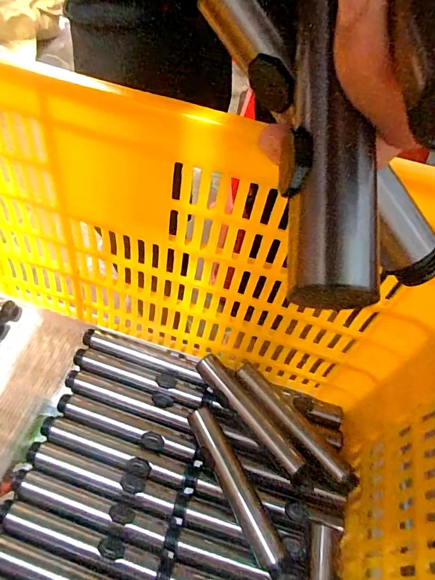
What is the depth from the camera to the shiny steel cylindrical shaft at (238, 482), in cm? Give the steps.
Opposite edges: (197, 408), (278, 571)
Physical size across the view ≈ 16.7 cm
Apparent size = √((278 - 197)² + (571 - 408)²) = 182 px
Focal length ≈ 400 px
Distance = focal length × physical size / apparent size = 400 × 16.7 / 182 = 36.7 cm
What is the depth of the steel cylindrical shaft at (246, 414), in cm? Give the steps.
Opposite edges: (201, 359), (300, 471)
Physical size across the view ≈ 15.2 cm
Apparent size = √((300 - 201)² + (471 - 359)²) = 149 px
Distance = focal length × physical size / apparent size = 400 × 15.2 / 149 = 40.8 cm
